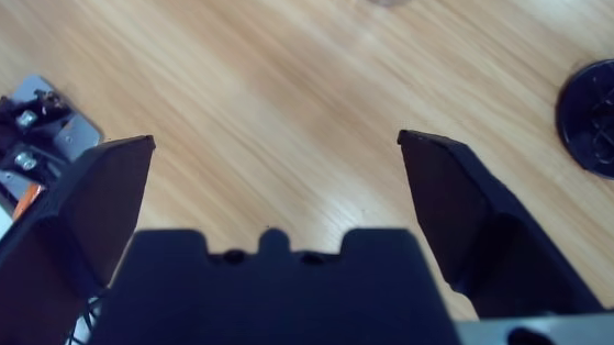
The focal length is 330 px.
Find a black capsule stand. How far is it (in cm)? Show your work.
Pixel: (596, 118)
Edges: (588, 65), (588, 170)
Apparent size = 170 - 65 = 105 px
Physical size ≈ 9.6 cm
Distance from the camera = focal length · physical size / apparent size = 330 · 9.6 / 105 = 30.2 cm
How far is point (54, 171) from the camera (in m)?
0.329
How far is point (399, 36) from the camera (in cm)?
31.8
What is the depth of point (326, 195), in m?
0.315
